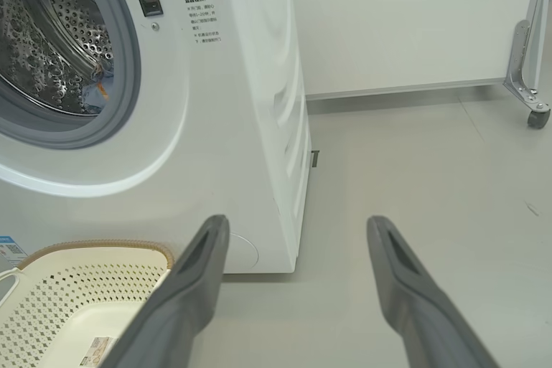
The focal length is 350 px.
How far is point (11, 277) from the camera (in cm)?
55.2
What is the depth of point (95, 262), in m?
0.614
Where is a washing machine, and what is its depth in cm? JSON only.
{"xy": [30, 28], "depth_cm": 70.8}
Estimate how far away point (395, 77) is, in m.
1.023
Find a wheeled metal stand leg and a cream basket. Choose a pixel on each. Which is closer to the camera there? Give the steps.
Wheeled metal stand leg: pixel (528, 95), depth ≈ 93.5 cm
Cream basket: pixel (36, 347), depth ≈ 58.1 cm
Compare the depths: 58.1 < 93.5
Closer: cream basket
